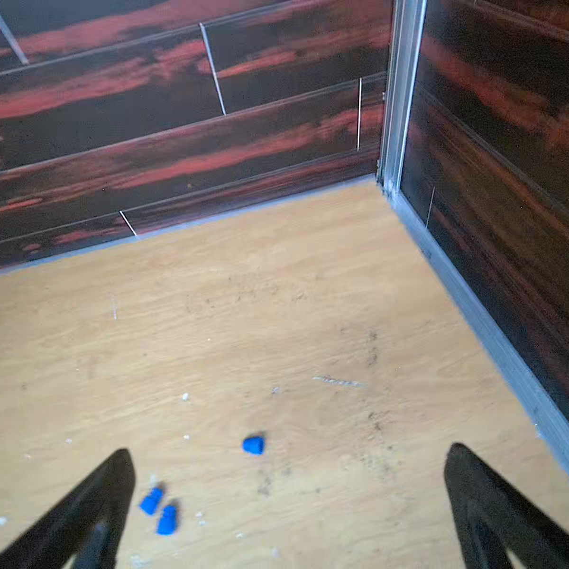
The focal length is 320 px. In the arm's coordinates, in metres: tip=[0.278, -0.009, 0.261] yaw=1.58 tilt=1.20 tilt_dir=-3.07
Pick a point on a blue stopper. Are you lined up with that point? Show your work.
Blue stopper: pixel (151, 500)
Spot straight below the gripper: (324, 546)
Offset right in the picture ≈ -0.166 m
Offset up in the picture ≈ 0.032 m
Picture right, in the arm's axes = (cos(yaw), sin(yaw)) = (cos(1.58), sin(1.58)) = (-0.009, 1.000)
Picture up, in the arm's axes = (-sin(yaw), cos(yaw)) = (-1.000, -0.009)
Move = offset right · picture right + offset up · picture up = -0.166 · (-0.009, 1.000) + 0.032 · (-1.000, -0.009) = (-0.031, -0.166) m
Target = tip + move = (0.278, -0.009) + (-0.031, -0.166) = (0.247, -0.175) m
Length of the move = √((-0.031)² + (-0.166)²) = 0.169 m
Lined up (within 0.02 m)? 0.169 ≥ 0.02, so no
